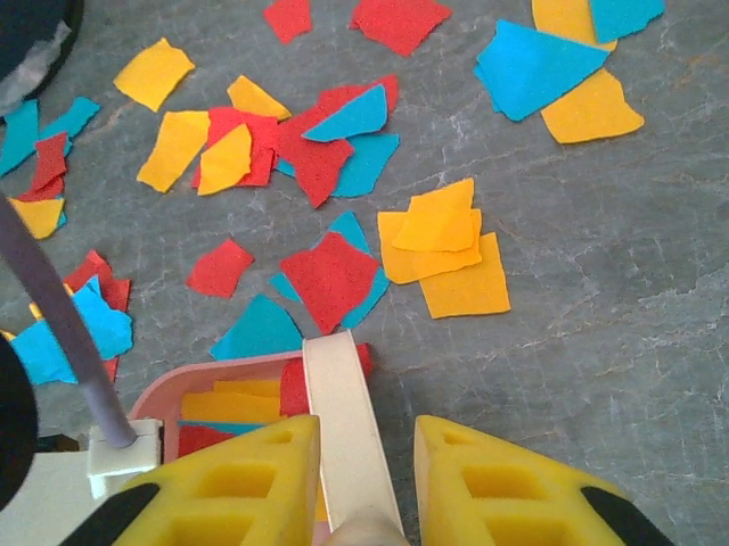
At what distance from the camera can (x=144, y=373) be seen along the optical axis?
30.6 cm

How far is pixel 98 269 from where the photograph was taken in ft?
1.115

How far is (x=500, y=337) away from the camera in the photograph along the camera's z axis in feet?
0.847

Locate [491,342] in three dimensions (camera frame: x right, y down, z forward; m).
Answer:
(0.071, 0.043, 0.259)

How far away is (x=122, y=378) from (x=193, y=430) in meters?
0.079

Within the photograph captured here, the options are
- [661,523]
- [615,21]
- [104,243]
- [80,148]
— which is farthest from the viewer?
[80,148]

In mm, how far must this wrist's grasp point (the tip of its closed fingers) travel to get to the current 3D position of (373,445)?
68

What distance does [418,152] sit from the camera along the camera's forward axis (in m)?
0.306

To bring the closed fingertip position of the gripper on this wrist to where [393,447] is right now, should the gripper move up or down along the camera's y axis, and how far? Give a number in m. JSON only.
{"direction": "down", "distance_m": 0.067}

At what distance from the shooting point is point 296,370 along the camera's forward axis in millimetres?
265

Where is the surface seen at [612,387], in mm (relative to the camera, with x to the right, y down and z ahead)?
(131, 64, 237)

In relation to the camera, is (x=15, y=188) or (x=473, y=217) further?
(x=15, y=188)

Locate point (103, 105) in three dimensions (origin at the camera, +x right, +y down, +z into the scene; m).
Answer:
(-0.238, -0.147, 0.395)

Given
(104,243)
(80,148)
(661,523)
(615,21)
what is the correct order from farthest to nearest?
(80,148) > (104,243) > (615,21) > (661,523)

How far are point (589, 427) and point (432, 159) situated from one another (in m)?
0.187

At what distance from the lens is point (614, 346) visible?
243 mm

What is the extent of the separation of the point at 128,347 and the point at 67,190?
0.161 metres

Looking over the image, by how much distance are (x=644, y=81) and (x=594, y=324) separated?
0.164m

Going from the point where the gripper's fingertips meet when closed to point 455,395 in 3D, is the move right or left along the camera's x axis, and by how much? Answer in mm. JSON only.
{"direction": "right", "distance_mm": 49}

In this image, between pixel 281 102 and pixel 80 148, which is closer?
pixel 281 102

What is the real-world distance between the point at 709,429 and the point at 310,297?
0.754ft

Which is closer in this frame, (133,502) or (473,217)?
(133,502)

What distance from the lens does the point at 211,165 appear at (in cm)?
34.2

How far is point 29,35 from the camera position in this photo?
0.398m

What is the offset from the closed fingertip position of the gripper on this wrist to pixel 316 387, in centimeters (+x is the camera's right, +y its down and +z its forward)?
(-2.0, 0.9, 7.5)

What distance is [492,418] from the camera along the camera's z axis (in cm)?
24.6

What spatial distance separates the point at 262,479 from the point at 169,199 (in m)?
0.320
